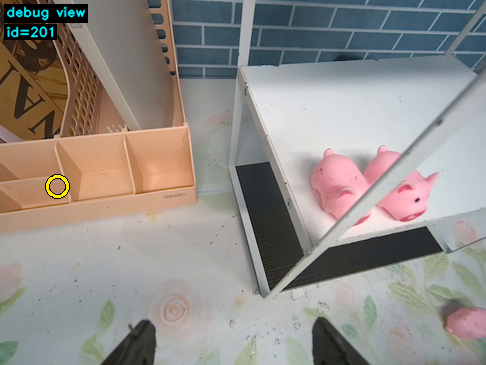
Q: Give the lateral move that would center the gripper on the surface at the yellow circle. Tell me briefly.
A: For the surface at the yellow circle: 8.9 inches to the left.
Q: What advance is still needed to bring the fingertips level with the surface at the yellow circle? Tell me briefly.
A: 8.0 inches from the fingertips.
